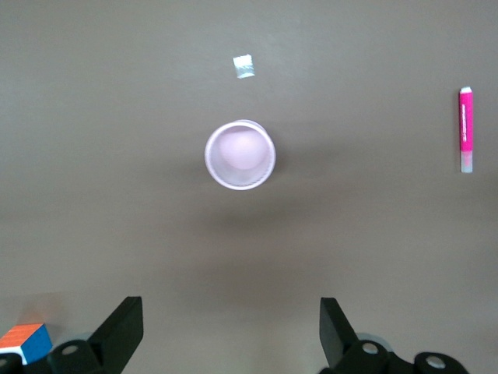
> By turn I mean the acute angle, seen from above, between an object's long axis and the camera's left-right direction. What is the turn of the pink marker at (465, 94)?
approximately 77 degrees
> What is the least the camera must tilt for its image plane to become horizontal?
approximately 16 degrees
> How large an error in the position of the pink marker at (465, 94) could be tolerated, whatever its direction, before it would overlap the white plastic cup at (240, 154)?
approximately 29 cm
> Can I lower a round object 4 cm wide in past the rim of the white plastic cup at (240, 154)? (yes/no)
yes
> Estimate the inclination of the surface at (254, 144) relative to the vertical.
approximately 87 degrees
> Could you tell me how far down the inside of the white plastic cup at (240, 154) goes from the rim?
approximately 9 cm
